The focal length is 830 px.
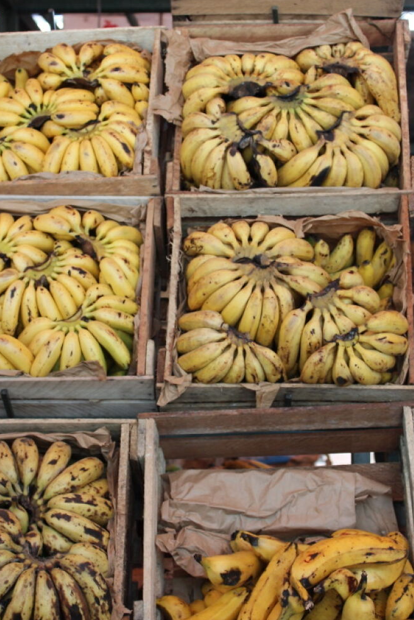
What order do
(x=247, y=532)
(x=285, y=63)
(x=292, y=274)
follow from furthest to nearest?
(x=285, y=63)
(x=292, y=274)
(x=247, y=532)

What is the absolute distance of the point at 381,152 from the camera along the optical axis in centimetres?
356

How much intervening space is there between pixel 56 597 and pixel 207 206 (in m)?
1.72

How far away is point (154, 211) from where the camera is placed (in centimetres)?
361

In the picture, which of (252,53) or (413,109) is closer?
(252,53)

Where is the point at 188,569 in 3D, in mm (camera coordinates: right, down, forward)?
(-63, 873, 2814)

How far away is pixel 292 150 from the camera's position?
11.7 feet

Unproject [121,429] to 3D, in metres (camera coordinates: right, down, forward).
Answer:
(-0.31, 0.44, 3.05)

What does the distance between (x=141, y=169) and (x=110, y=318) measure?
0.78 m

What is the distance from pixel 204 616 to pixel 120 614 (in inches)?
10.5

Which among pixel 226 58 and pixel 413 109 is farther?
pixel 413 109

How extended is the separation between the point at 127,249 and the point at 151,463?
106 centimetres

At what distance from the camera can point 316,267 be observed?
3.31m

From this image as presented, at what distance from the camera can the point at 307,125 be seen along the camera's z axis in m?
3.63

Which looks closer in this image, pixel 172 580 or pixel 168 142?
pixel 172 580

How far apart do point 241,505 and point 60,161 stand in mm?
1788

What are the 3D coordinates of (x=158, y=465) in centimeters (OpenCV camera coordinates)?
(-18, 56, 303)

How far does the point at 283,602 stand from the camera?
238 cm

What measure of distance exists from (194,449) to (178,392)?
0.87ft

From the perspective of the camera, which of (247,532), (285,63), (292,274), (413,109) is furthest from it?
(413,109)

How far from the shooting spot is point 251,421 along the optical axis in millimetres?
2965

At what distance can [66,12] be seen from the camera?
6.24 metres

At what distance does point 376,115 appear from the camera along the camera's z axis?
142 inches
